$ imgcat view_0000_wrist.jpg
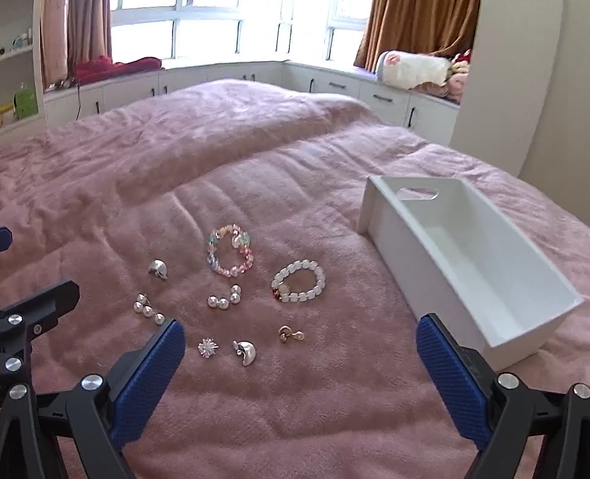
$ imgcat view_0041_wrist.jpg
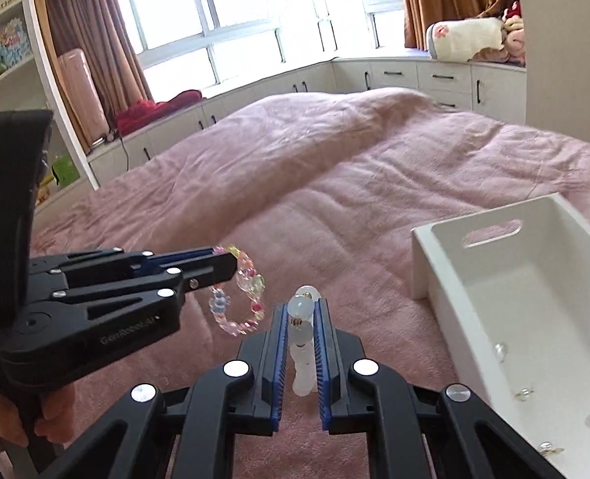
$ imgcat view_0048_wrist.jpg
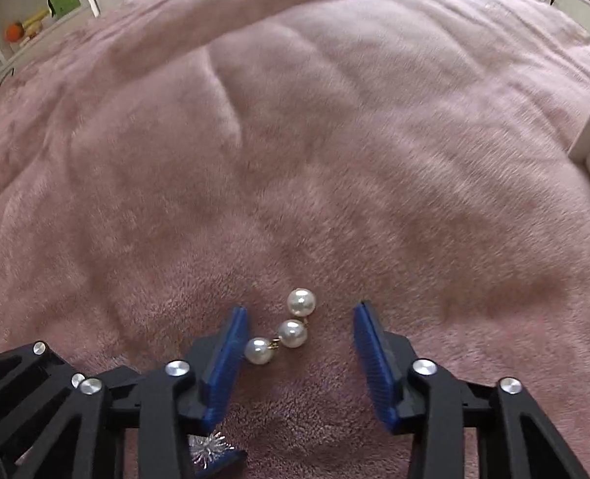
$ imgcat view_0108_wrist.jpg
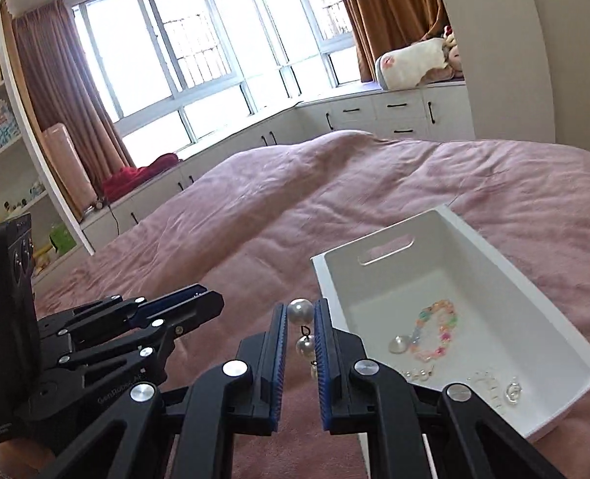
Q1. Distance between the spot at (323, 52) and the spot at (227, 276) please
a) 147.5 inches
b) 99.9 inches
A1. b)

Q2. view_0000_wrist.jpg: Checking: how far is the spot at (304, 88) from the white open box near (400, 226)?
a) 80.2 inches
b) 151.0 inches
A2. a)

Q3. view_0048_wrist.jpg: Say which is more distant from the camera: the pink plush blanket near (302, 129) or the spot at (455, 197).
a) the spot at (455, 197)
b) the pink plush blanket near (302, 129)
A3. b)

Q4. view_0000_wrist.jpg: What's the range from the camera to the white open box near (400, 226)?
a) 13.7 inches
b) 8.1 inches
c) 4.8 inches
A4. a)

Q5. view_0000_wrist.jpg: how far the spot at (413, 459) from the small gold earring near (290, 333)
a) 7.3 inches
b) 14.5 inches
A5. a)

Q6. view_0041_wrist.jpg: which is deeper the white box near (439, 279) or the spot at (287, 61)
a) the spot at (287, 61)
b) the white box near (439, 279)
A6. a)

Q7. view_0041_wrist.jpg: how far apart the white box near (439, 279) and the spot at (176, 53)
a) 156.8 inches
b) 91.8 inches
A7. b)

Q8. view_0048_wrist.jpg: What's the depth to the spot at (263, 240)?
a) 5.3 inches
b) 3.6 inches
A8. a)

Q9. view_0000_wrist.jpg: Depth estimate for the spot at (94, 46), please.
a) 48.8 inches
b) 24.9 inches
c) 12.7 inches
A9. a)

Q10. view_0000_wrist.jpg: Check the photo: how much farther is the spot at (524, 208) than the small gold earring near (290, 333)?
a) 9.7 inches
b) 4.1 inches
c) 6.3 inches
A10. a)

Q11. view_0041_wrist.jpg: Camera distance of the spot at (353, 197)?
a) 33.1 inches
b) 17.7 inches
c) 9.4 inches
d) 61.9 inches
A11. b)

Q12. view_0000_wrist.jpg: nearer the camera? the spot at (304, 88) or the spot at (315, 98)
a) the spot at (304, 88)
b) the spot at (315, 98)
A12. b)

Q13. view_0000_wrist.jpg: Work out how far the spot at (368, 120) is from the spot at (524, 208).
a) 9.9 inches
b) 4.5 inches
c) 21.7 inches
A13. c)

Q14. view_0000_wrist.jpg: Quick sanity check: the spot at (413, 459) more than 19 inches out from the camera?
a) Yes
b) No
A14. b)

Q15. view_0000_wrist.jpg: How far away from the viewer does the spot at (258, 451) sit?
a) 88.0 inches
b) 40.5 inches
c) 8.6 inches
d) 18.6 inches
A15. c)

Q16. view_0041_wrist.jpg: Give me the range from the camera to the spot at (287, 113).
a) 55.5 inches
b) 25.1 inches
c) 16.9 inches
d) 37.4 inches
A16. d)

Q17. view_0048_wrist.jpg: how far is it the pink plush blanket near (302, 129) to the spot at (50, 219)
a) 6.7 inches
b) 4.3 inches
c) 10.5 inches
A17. a)

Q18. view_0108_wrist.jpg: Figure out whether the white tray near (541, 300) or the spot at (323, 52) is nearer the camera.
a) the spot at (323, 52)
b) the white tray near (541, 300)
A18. b)

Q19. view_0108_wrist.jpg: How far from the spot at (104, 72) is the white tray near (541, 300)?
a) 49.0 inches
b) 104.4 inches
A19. b)

